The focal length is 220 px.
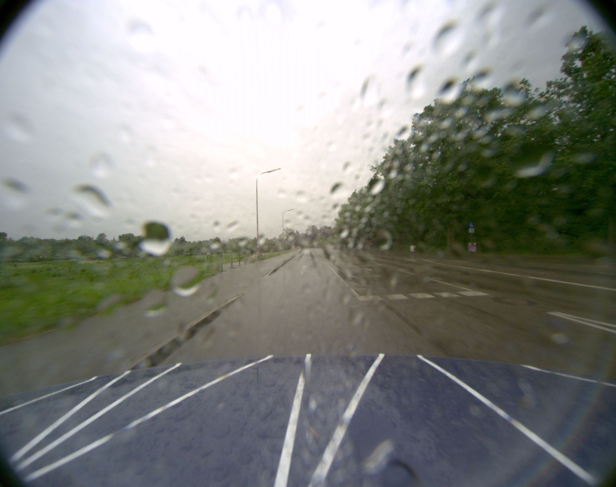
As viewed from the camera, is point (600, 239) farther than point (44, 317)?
Yes

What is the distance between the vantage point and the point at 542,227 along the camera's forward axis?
61.5ft

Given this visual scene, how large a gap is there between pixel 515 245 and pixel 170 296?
88.6 feet

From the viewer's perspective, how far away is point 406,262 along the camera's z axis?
57.8ft

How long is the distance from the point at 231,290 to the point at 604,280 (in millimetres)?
13099

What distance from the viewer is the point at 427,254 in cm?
2694

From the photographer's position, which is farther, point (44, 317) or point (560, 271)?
point (560, 271)

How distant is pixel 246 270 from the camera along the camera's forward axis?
44.3 ft

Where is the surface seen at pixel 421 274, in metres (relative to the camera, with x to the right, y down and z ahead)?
(5.67, 1.45, 10.87)

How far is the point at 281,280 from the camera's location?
1030cm

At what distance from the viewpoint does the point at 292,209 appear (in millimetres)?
43941

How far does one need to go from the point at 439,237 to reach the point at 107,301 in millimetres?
33537

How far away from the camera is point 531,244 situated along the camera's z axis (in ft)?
65.4

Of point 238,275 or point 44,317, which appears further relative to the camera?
point 238,275

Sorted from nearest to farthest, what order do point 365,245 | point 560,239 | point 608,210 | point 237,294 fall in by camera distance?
1. point 237,294
2. point 608,210
3. point 560,239
4. point 365,245

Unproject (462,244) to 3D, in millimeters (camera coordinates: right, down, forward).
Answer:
(18629, -157, 26273)

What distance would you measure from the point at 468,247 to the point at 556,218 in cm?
761

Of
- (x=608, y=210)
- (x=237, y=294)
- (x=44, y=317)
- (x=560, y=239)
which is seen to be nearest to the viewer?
(x=44, y=317)

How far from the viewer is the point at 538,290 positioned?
6937mm

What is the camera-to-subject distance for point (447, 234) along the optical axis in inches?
1122

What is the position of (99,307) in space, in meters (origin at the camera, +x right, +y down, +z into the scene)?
(-4.76, 1.39, 4.92)

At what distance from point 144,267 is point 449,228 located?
172 feet

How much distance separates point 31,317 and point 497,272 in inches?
616
